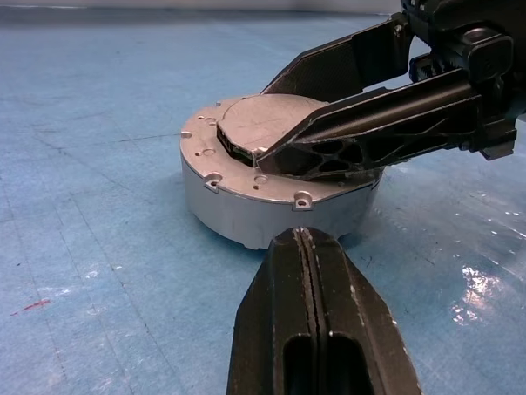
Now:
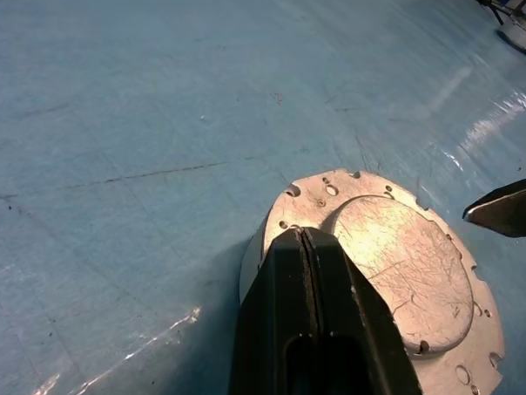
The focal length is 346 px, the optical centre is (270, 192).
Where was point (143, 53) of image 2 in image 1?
[159, 88]
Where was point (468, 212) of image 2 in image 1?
moved
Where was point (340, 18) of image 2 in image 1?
hidden
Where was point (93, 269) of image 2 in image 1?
[101, 175]
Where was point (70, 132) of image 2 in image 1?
[102, 123]
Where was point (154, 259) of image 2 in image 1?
[142, 172]
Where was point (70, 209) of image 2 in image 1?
[94, 152]
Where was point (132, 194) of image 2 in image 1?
[135, 145]
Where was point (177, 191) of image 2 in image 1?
[166, 143]
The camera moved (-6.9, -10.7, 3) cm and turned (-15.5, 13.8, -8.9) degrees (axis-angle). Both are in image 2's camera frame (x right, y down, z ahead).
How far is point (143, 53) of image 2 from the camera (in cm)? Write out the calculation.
Same point in image 1: (159, 88)
Lens distortion: small
With the camera's turn undone = (159, 88) rotated by (15.5, -13.8, 8.9) degrees = (63, -77)
Shift in y = -77 - 53 = -130 px
Pixels from centre = -77 - 192 = -269 px
Depth = (focal length × move down - pixels from centre × move ahead) / shift = (346 × (-10.7) - (-269) × 3) / (-130) = (-3702.2 - (-807)) / (-130) = -2895.2 / (-130) = 22.3 cm
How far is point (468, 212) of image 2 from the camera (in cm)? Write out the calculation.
Same point in image 1: it moved, so can't triangulate
Depth by eye ≈ 15.8 cm
